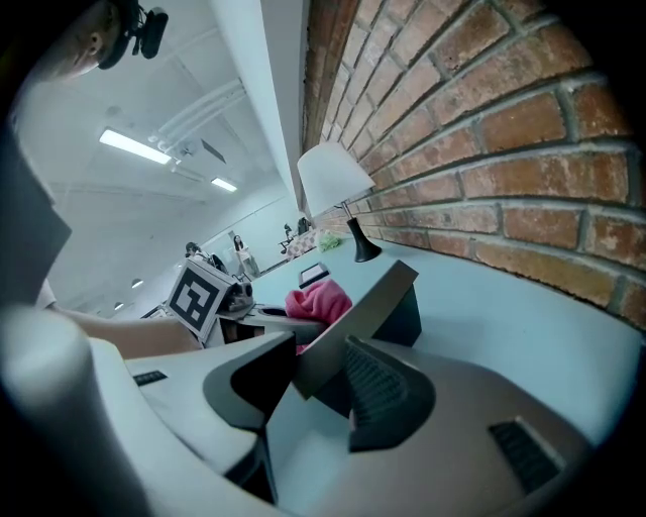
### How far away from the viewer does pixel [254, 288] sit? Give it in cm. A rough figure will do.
Looks like 80 cm.

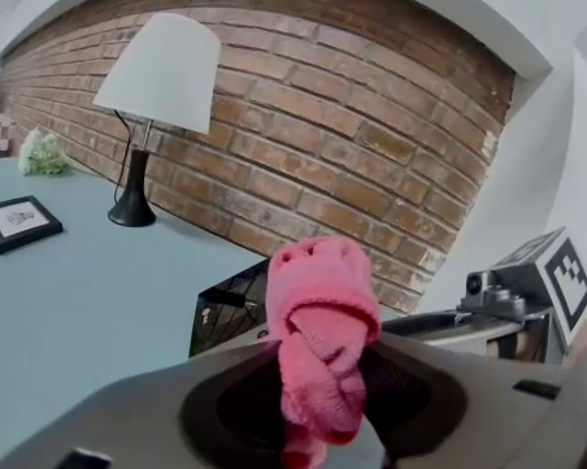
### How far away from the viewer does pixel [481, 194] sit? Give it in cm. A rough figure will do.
Looks like 32 cm.

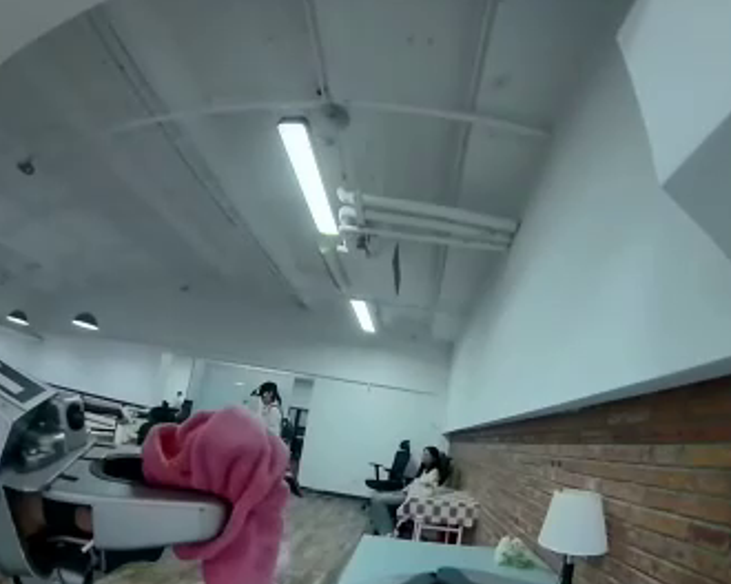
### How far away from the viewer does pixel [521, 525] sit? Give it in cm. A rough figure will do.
Looks like 122 cm.

